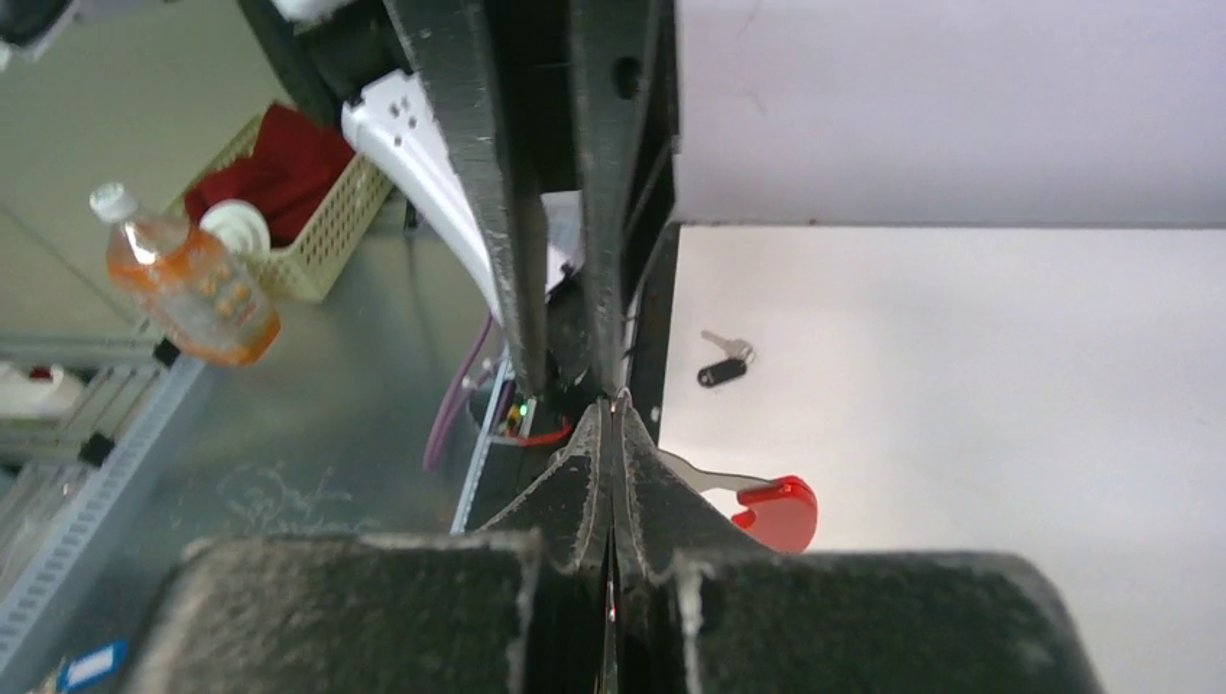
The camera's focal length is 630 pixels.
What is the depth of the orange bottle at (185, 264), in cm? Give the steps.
Physical span ≈ 9.1 cm
Edge pixels: (143, 307), (213, 237)
Apparent span = √((213 − 143)² + (307 − 237)²) = 99 px
Distance from the camera = focal length × physical span / apparent span = 630 × 9.1 / 99 = 57.9 cm
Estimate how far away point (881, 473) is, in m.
0.518
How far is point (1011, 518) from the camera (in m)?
0.483
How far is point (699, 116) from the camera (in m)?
0.691
